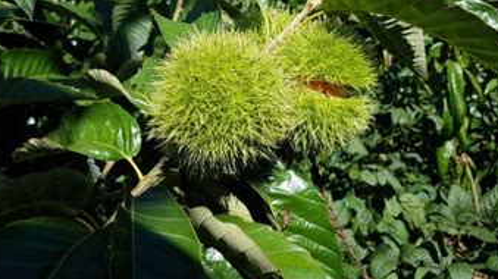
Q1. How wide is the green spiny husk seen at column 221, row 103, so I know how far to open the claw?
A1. 7.6 cm.

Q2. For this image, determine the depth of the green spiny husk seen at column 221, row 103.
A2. 59.0 cm.

